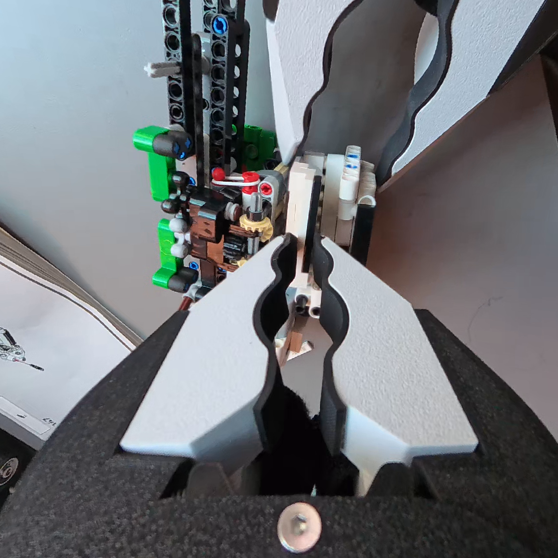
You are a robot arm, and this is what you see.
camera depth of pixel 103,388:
77 millimeters
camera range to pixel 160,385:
77 millimeters
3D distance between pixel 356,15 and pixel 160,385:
197 millimeters
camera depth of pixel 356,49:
185 millimeters
